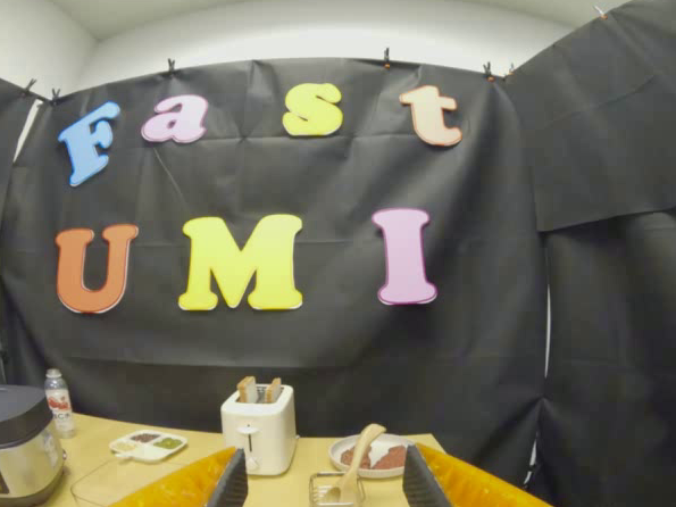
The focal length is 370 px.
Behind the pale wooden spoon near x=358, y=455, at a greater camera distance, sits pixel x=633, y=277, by 206 millimeters.
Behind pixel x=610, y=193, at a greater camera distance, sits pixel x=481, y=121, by 353 millimeters.
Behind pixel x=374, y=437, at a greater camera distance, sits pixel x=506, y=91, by 696 millimeters.
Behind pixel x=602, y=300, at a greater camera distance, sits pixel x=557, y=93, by 183 millimeters.
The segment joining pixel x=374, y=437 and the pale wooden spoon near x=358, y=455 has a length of 45 millimeters.
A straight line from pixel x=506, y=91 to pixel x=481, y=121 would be 288 millimeters long.
